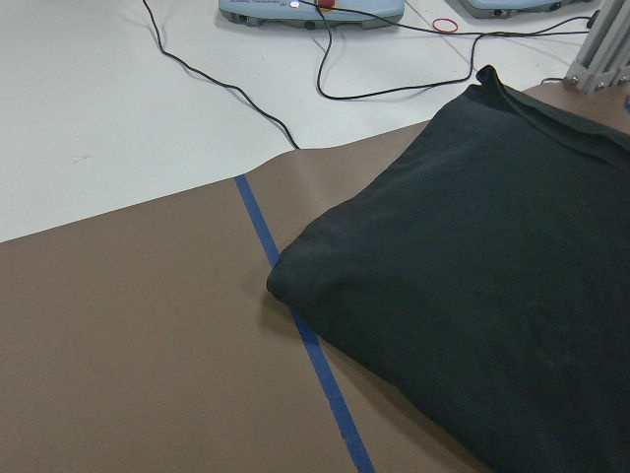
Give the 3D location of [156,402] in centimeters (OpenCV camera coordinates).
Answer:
(-10.4, 10.7, 29.9)

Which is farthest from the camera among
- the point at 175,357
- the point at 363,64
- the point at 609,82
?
the point at 363,64

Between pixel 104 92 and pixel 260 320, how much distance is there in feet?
1.57

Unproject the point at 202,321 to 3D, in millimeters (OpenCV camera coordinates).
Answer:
(-82, 60, 332)

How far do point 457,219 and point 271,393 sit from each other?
0.657ft

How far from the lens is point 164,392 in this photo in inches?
11.91

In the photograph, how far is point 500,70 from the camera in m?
0.69

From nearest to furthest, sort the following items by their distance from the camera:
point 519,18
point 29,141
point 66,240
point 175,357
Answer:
1. point 175,357
2. point 66,240
3. point 29,141
4. point 519,18

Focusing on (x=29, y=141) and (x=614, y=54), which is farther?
(x=29, y=141)

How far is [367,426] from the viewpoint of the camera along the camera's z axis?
0.29 m

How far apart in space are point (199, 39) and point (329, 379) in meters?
0.61

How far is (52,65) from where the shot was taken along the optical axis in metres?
0.68

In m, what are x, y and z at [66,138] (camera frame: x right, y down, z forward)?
(-0.319, -0.129, 0.586)

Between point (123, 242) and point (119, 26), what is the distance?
53.4 centimetres

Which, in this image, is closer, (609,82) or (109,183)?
(609,82)

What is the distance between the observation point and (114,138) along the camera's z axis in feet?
1.93

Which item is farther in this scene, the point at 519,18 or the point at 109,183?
the point at 519,18

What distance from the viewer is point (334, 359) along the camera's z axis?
319 mm

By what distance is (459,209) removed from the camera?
0.38m

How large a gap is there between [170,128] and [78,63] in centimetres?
21.5

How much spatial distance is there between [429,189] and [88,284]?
28.4 centimetres

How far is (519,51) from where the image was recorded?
2.339 feet

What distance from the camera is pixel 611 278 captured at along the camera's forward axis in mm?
352
